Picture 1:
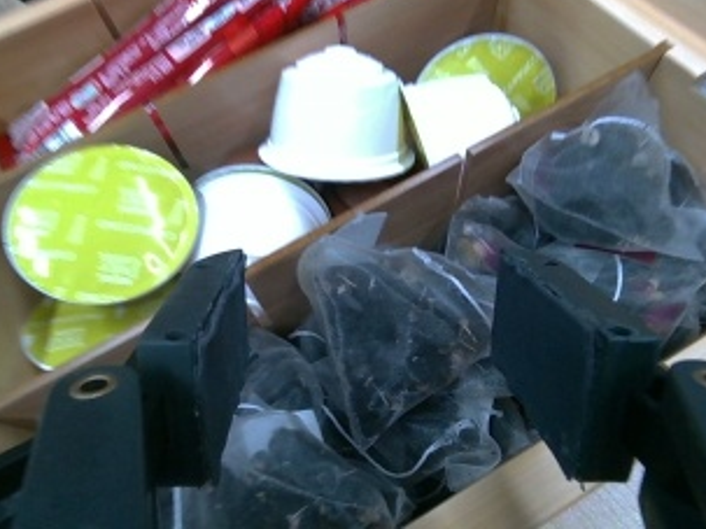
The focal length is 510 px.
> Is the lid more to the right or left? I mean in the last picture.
left
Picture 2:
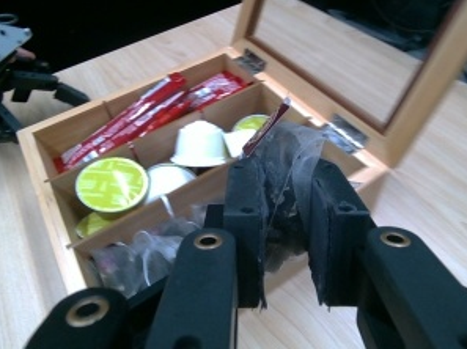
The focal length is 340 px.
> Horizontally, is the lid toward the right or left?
right
